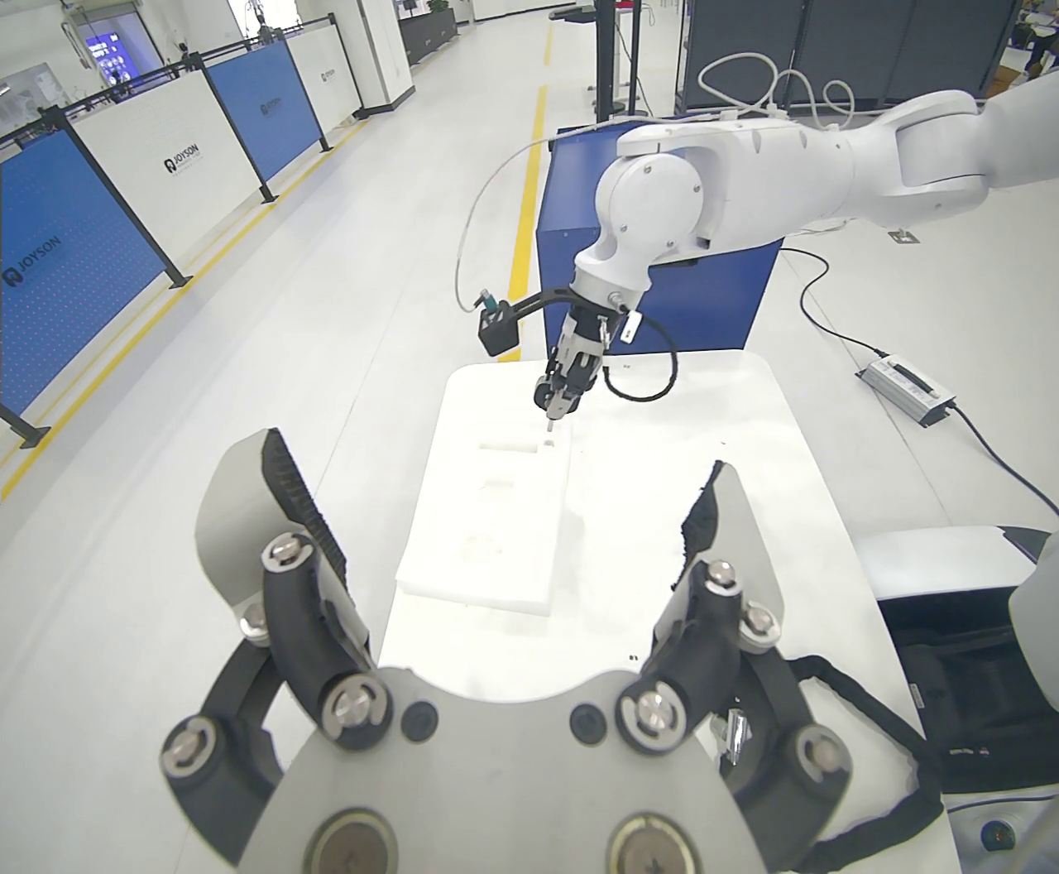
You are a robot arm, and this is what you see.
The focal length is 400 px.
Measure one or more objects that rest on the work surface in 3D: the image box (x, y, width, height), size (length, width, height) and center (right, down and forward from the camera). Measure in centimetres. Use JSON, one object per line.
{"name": "white foam tray", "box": [396, 372, 176, 244], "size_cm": [36.9, 22.1, 4.2], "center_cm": [-5.6, 6.7, 59.7]}

